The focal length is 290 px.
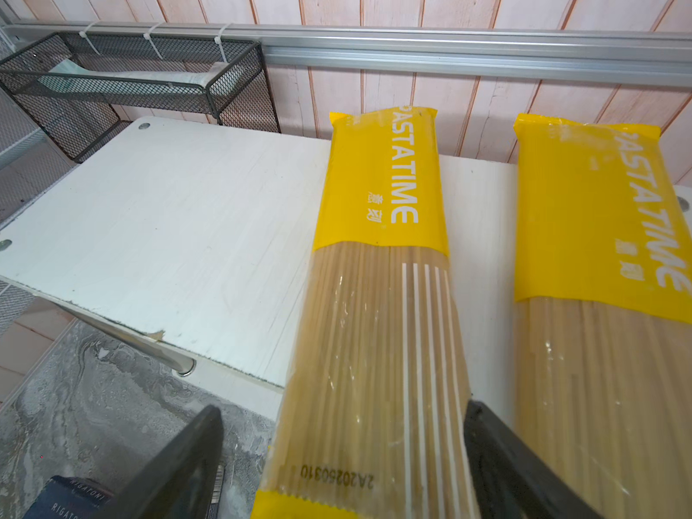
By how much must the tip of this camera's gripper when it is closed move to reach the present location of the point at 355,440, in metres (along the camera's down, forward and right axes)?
(0.016, 0.017, 0.007)

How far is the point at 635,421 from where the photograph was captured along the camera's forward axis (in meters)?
0.11

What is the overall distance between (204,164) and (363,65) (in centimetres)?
21.8

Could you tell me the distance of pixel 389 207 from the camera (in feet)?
0.58

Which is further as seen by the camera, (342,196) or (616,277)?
(342,196)

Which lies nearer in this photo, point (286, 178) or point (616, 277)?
point (616, 277)

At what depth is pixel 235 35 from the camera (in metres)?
0.34

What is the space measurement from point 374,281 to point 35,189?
27.39 inches

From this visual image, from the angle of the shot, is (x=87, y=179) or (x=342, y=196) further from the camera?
(x=87, y=179)

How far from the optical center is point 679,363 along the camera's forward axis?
11.8 centimetres

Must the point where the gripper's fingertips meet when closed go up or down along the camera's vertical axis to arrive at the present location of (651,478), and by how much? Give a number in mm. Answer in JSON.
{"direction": "down", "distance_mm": 19}

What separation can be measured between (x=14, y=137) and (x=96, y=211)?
17.56 inches

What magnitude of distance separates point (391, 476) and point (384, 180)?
148 mm

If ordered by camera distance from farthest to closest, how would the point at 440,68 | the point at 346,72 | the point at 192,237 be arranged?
the point at 346,72 > the point at 440,68 > the point at 192,237

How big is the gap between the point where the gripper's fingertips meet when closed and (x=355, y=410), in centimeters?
2.6

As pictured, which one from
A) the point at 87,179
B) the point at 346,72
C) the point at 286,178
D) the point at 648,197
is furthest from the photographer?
the point at 346,72

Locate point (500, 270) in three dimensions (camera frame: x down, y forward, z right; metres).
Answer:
(0.006, 0.177, 0.093)

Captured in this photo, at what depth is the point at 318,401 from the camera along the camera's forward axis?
12.1 cm

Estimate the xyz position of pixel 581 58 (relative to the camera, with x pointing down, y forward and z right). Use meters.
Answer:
(-0.189, 0.292, 0.236)

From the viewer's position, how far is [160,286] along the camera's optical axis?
0.619ft

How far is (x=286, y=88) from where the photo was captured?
0.42 meters

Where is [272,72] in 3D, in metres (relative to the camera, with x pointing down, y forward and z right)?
(-0.251, 0.407, -0.105)

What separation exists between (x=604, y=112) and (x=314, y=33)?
0.34 meters

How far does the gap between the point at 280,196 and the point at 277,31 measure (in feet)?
0.81

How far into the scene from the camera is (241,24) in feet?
1.20

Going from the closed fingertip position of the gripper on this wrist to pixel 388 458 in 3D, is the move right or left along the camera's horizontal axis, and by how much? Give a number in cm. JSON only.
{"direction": "right", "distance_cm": 1.9}

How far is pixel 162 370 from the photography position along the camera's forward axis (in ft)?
1.69
